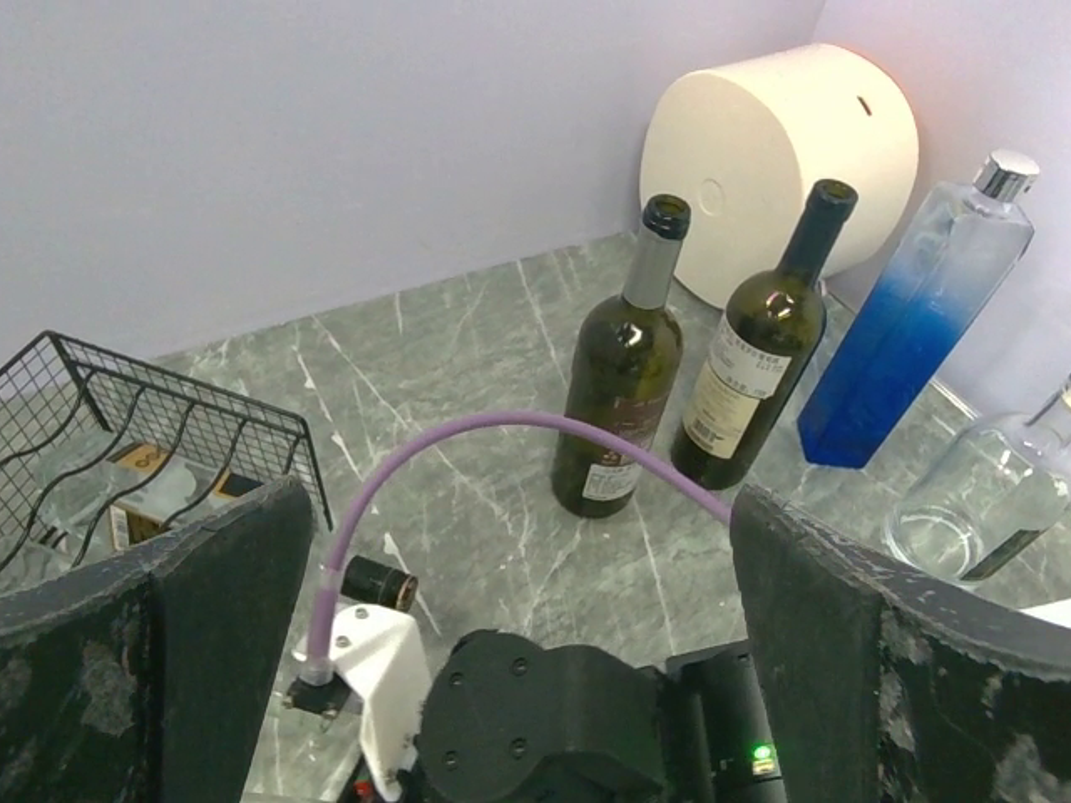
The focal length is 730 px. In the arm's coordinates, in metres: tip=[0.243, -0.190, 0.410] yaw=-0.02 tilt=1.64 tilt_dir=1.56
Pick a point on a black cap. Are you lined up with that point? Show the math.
Black cap: at (666, 209)
Where the gripper would land if lowered vertically: (479, 721)
Error right in the picture ~ 0.088 m
Error up in the picture ~ 0.291 m
Picture right, in the arm's axes = (cos(yaw), sin(yaw)) = (cos(-0.02), sin(-0.02)) = (1.000, -0.020)
Picture up, in the arm's axes = (-sin(yaw), cos(yaw)) = (0.020, 1.000)
Move = error right * picture right + error up * picture up = 0.088 * (1.000, -0.020) + 0.291 * (0.020, 1.000) = (0.094, 0.289) m
New position = tip + move = (0.243, -0.190) + (0.094, 0.289) = (0.337, 0.099) m
Distance to move = sqrt(0.094**2 + 0.289**2) = 0.304 m
Lined up (within 0.02 m)? 0.304 >= 0.02, so no
